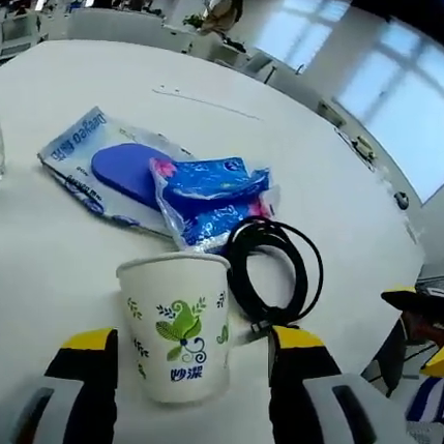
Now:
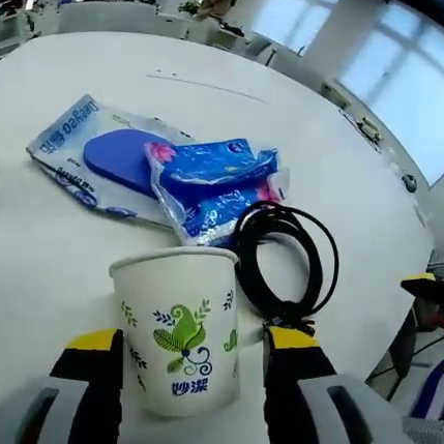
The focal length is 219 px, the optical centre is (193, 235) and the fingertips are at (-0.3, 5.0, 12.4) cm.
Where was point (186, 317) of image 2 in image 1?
[185, 311]
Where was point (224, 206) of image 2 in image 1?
[218, 219]
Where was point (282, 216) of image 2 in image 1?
[271, 231]
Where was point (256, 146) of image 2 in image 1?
[250, 165]
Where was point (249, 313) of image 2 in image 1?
[239, 316]
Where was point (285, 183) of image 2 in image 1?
[276, 200]
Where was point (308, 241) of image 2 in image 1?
[295, 254]
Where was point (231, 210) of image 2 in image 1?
[225, 223]
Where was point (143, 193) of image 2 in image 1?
[145, 204]
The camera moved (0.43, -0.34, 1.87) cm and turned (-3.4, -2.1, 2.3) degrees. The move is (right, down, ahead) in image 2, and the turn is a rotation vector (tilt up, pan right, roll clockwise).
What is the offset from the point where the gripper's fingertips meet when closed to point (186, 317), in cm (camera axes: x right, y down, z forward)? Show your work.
Same point in image 1: (185, 311)
Lens distortion: small
With the camera's turn undone = (185, 311) rotated by (3.4, 2.1, -2.3) degrees = (196, 297)
Parallax in y = 297 - 317 = -20 px
Pixels from centre = 297 - 235 = 62 px
Depth = (focal length * move down - pixels from centre * move ahead) / parallax = (219 * (-0.34) - 62 * 1.87) / (-20) = (-74.46 - 115.94) / (-20) = -190.4 / (-20) = 9.5 cm
Right of the camera = (x - centre x) * depth / focal length = (186 - 193) * 9.5 / 219 = -0.3 cm
Down from the camera = (y - centre y) * depth / focal length = (317 - 235) * 9.5 / 219 = 3.6 cm
Offset = (right, down, depth) - fingertips = (-0.3, 3.6, 9.5) - (-0.3, 5.0, 12.4) = (0.0, -1.4, -2.9) cm
Would closing now pinch that exact spot? maybe
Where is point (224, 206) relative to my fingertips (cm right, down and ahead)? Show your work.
Same point in image 1: (218, 219)
Lens distortion: small
With the camera's turn undone = (218, 219) rotated by (3.4, 2.1, -2.3) degrees = (225, 205)
Parallax in x = 225 - 224 = 1 px, too small to triangulate
Depth by eye ~ 18.1 cm
Right of the camera = (x - centre x) * depth / focal length = (224 - 193) * 18.1 / 219 = 2.6 cm
Down from the camera = (y - centre y) * depth / focal length = (206 - 235) * 18.1 / 219 = -2.4 cm
Offset = (right, down, depth) - fingertips = (2.6, -2.4, 18.1) - (-0.3, 5.0, 12.4) = (2.9, -7.4, 5.7) cm
Would closing now pinch that exact spot? no
